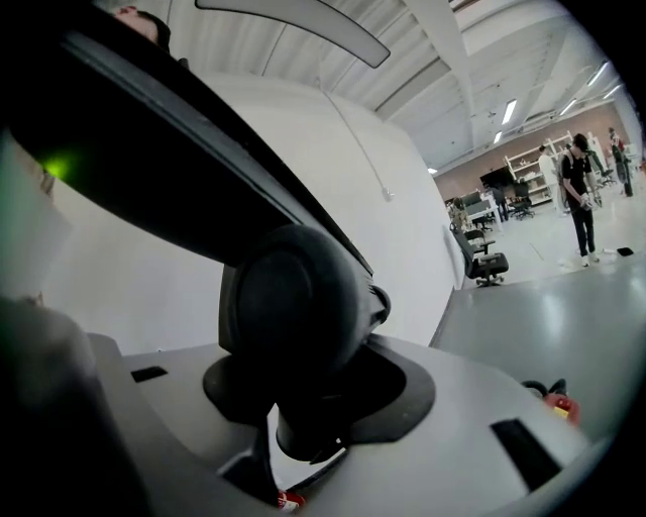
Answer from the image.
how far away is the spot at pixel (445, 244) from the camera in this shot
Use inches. 64 in
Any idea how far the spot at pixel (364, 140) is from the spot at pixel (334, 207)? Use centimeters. 89 cm
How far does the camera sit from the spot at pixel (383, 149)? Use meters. 1.25 m
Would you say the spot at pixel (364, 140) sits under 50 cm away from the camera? No
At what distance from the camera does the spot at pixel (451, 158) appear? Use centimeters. 383 cm
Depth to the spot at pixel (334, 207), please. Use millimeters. 752 mm
